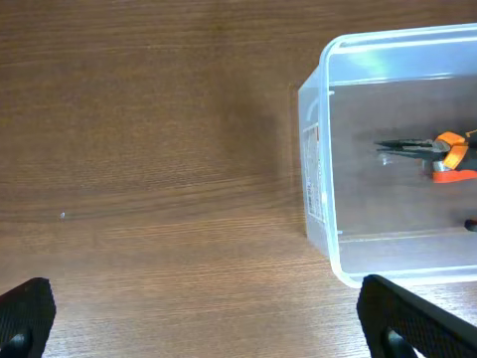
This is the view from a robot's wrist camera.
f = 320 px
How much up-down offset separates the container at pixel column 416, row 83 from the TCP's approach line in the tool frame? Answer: 1.7 cm up
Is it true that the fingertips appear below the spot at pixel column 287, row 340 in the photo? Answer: no
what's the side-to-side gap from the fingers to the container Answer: 21.3 cm to the right
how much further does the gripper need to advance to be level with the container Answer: 26.8 cm
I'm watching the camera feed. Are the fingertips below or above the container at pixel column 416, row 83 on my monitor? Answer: below
